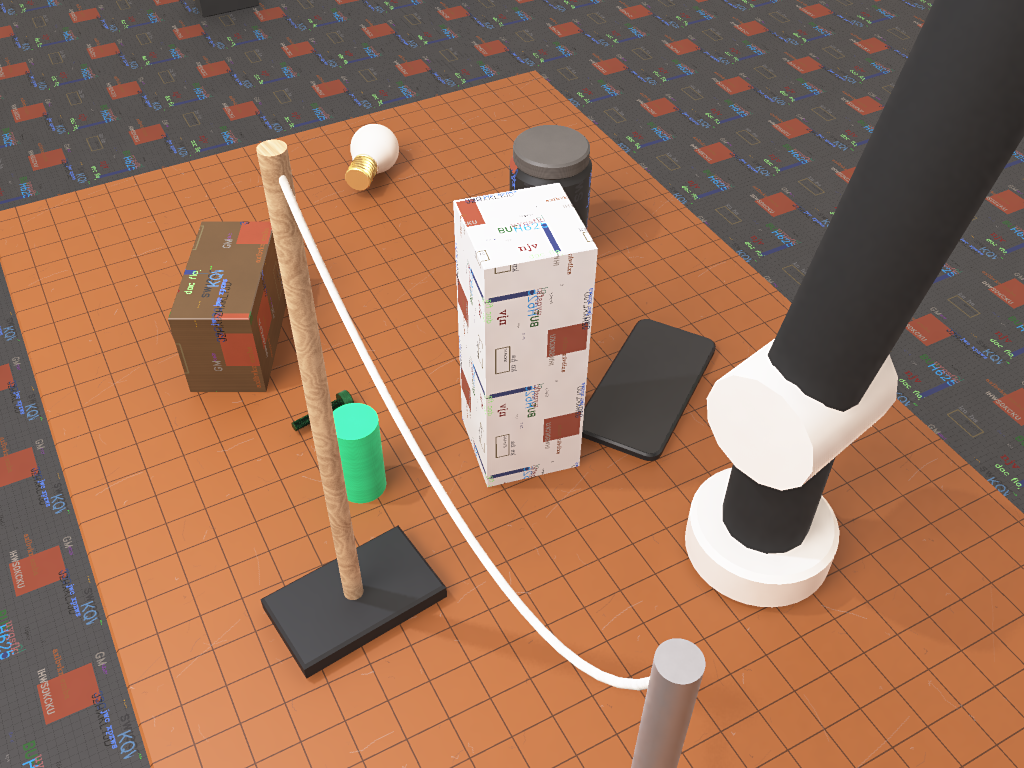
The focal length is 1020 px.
**Compute the depth of point (35, 404) in camera coordinates. Measure in inches. A rough figure will do.**
The camera is 73 in from point (35, 404).

**Compute the depth of point (1021, 502) in camera coordinates. Measure in inches. A rough figure will do.**
The camera is 68 in from point (1021, 502).

**Compute the depth of the bulb located at (371, 155) in camera coordinates. Measure in inches. A rough figure will do.**
The camera is 39 in from the bulb located at (371, 155).

**Compute the depth of the box located at (523, 329) in camera coordinates. Measure in inches. A rough figure will do.**
The camera is 26 in from the box located at (523, 329).

